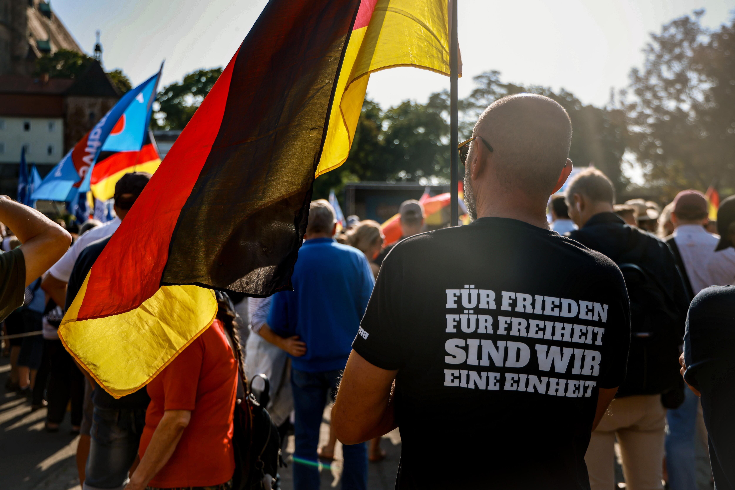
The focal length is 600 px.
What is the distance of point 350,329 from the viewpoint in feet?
12.6

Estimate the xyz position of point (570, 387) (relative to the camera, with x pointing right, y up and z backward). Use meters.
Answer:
(0.51, -0.36, -1.51)

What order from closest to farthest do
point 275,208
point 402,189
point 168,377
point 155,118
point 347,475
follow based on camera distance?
point 275,208 → point 168,377 → point 347,475 → point 402,189 → point 155,118

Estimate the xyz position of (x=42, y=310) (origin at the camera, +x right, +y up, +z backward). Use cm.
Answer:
(-404, -81, -743)

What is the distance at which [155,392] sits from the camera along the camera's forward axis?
231cm

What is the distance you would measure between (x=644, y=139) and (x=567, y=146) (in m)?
35.4

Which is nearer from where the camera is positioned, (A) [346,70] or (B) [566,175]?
(B) [566,175]

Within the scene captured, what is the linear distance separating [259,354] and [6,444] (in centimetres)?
305

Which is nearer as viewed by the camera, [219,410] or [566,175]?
[566,175]

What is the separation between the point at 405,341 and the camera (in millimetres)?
1472

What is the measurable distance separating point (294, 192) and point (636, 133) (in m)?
35.5

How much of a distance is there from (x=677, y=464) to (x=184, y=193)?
339cm

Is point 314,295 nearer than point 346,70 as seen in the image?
No

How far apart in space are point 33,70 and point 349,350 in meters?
84.7

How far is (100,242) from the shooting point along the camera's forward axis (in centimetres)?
307

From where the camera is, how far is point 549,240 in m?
1.52

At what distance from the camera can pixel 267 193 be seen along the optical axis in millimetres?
1806

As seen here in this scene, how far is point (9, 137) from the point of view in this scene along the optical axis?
222ft

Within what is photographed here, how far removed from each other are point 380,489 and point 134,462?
1.84m

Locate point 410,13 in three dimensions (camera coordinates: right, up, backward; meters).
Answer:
(0.16, 0.85, -2.20)

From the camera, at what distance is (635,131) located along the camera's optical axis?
33.4 meters

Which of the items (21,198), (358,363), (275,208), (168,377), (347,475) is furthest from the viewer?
(21,198)

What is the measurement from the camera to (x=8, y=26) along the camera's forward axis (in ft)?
230
